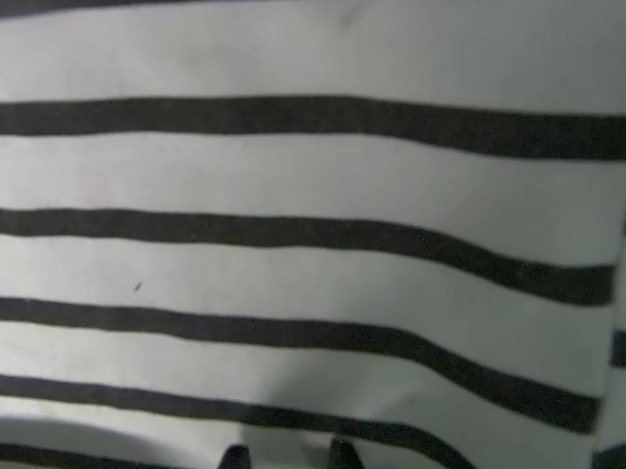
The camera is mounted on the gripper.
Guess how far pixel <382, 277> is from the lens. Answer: The depth is 0.080 meters.
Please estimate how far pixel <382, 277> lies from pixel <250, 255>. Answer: Somewhere around 0.022 meters.
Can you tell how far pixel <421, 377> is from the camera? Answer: Depth: 0.086 meters.
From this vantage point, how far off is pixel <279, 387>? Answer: It's about 0.092 meters away.
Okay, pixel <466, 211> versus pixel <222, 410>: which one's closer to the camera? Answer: Pixel <466, 211>, I think.
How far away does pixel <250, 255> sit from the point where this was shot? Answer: 0.081 meters from the camera.
